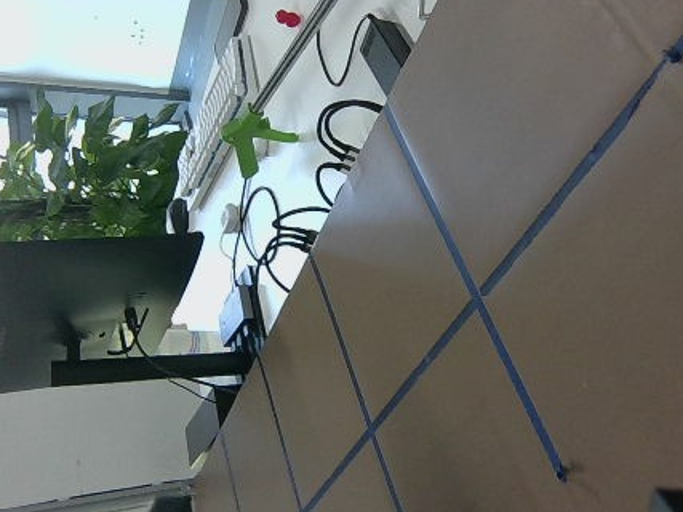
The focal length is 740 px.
Query: Quick one: depth of pixel column 288, row 197 in inches? Roughly is fine.
Result: 45
Query: Quick one: depth of pixel column 352, row 372 in inches? Roughly is fine.
Result: 32
Query: Quick one: depth of pixel column 440, row 183 in inches? Roughly is fine.
Result: 26
Query: Quick one: depth of pixel column 250, row 96 in inches? Roughly is fine.
Result: 50
